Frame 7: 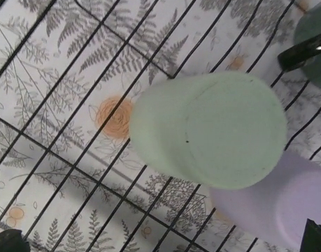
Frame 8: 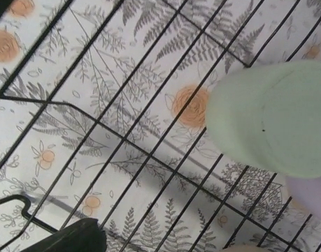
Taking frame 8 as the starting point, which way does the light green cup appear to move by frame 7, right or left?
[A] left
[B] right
A
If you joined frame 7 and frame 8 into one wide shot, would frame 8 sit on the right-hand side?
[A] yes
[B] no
B
